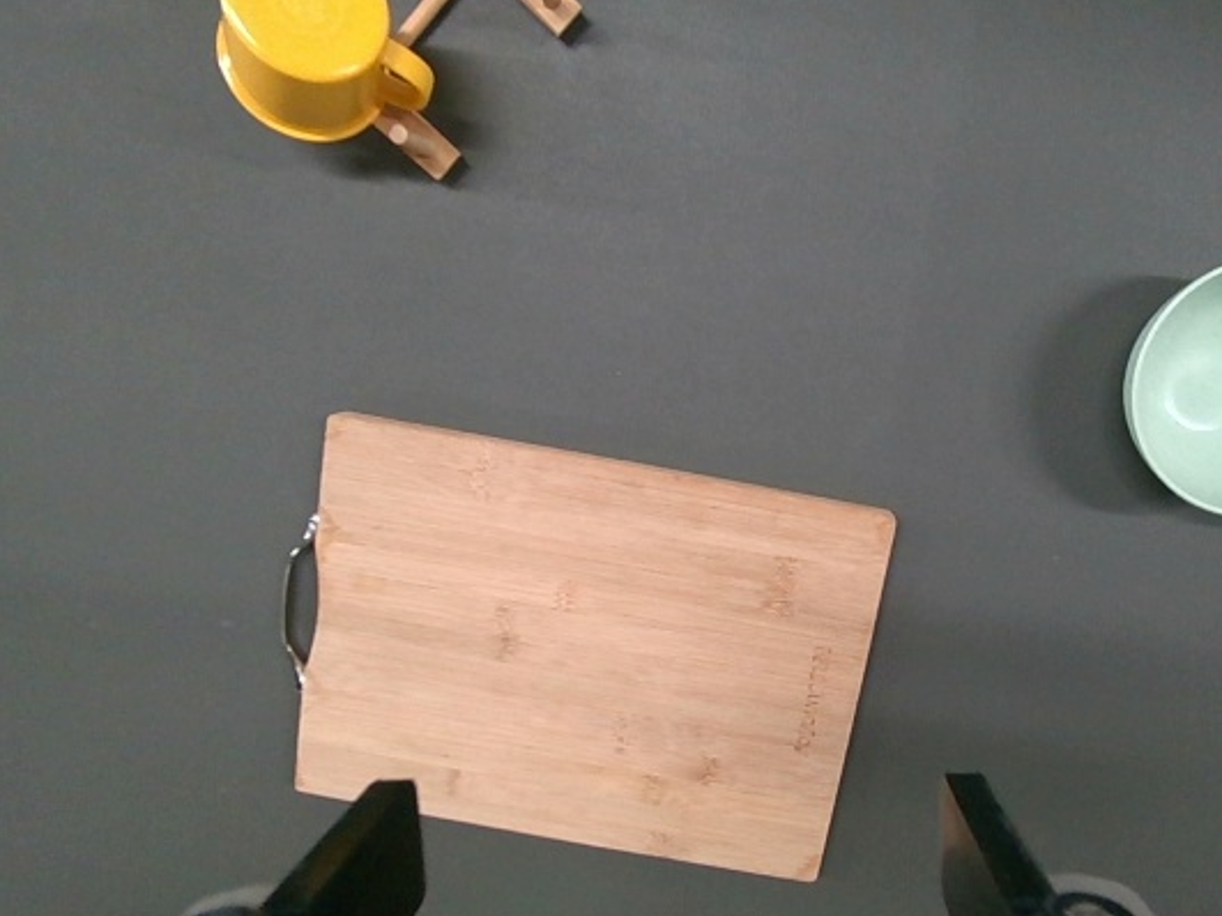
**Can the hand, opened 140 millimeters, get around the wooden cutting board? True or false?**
False.

